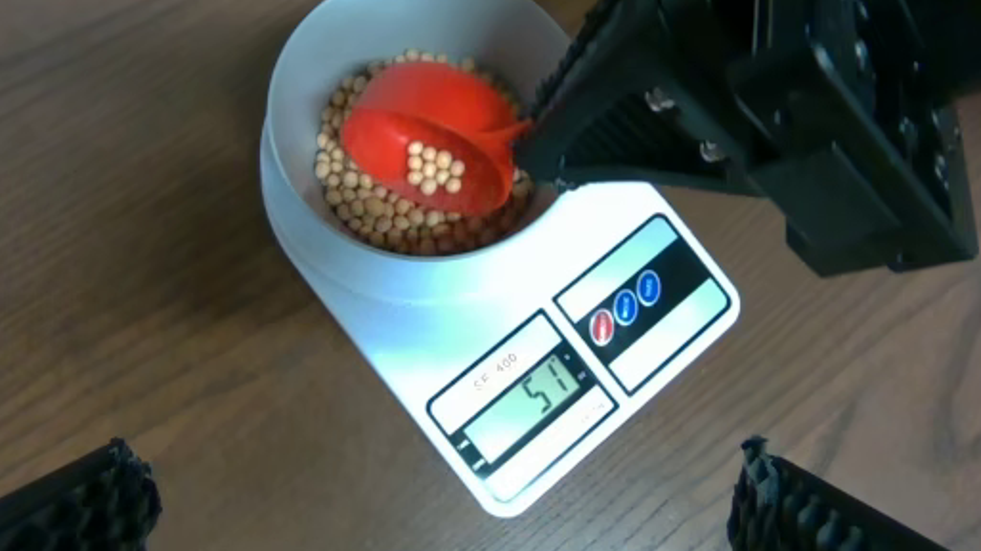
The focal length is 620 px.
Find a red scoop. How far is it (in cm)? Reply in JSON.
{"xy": [429, 104], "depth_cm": 20.0}
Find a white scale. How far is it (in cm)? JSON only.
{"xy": [523, 337], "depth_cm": 27.3}
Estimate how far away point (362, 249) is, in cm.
22.6
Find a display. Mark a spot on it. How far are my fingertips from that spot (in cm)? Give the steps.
Where the fingertips would meet: at (442, 490), depth ≈ 9.5 cm
Display: at (547, 387), depth ≈ 27.0 cm
Forward = object depth − fingertip depth = 27.0 − 9.5 = 17.5 cm
Right of the fingertips ≈ 4.4 cm
Down from the fingertips ≈ 1.7 cm
Distance = √(forward² + right² + down²) = √(17.5² + 4.4² + 1.7²) = 18.1 cm
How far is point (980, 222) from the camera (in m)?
0.316
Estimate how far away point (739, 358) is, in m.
0.295
